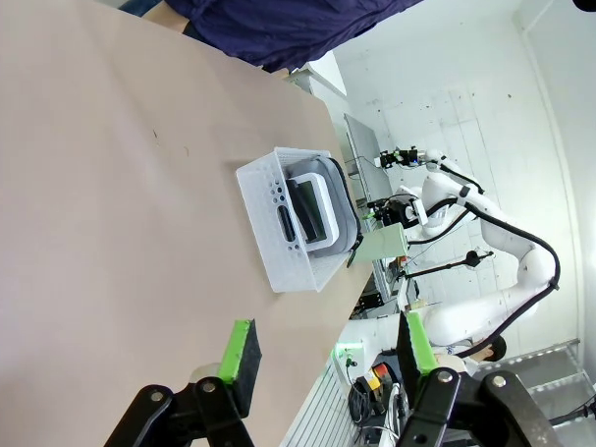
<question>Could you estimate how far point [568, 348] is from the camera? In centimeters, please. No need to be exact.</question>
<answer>272 cm</answer>
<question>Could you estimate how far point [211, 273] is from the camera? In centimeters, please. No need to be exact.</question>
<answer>41 cm</answer>
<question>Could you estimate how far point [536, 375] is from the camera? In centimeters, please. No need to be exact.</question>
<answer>281 cm</answer>
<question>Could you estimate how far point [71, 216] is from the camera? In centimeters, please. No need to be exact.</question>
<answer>25 cm</answer>
